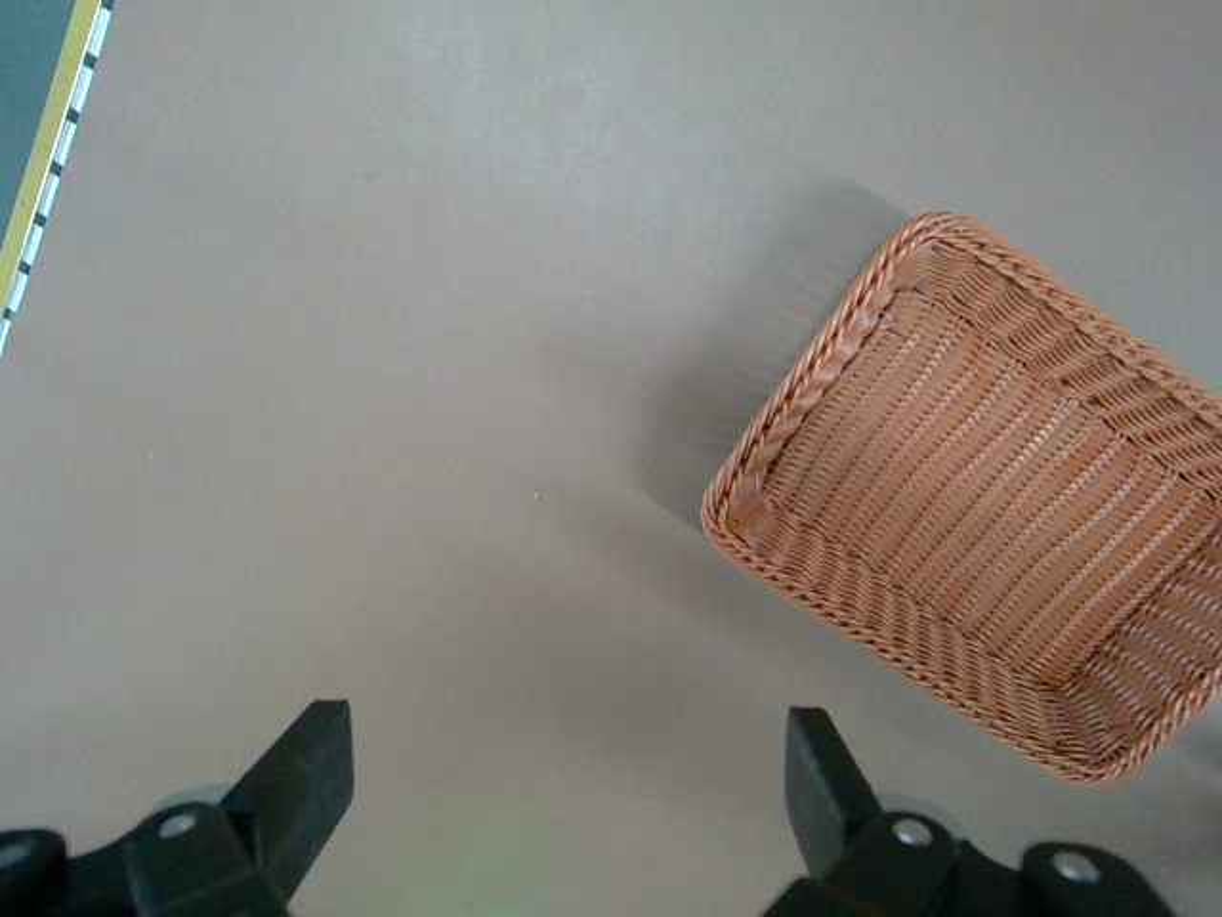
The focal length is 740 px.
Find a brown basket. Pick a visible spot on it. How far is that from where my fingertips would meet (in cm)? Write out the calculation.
Where the fingertips would meet: pixel (570, 746), depth ~ 16.4 cm
Brown basket: pixel (978, 478), depth ~ 50.8 cm
Forward = object depth - fingertip depth = 50.8 - 16.4 = 34.4 cm
Right of the fingertips ~ 25.9 cm
Down from the fingertips ~ -5.4 cm
Total distance = sqrt(forward**2 + right**2 + down**2) = sqrt(34.4**2 + 25.9**2 + (-5.4)**2) = 43.4 cm
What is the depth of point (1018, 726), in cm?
50.0
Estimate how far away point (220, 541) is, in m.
0.585
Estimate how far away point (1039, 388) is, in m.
0.488
